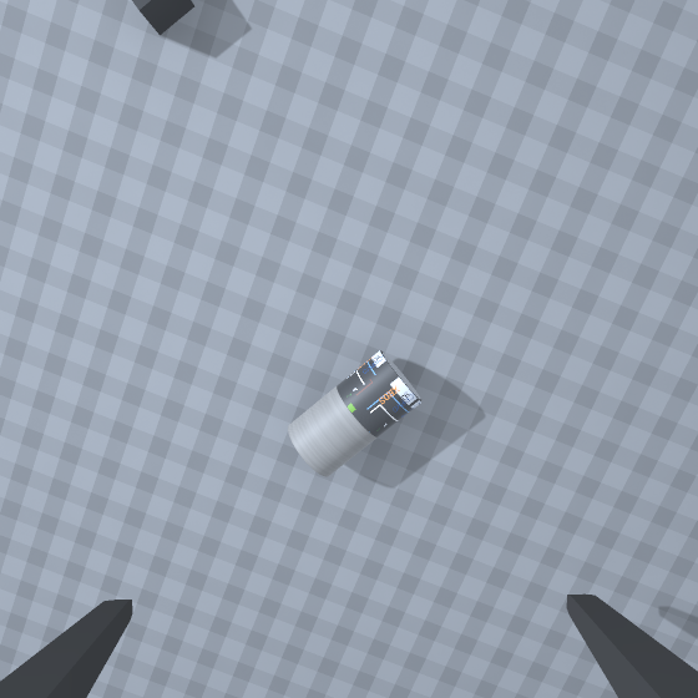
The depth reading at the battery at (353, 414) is 22.4 centimeters.
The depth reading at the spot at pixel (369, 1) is 22.8 centimeters.
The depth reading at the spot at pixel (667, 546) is 26.3 centimeters.
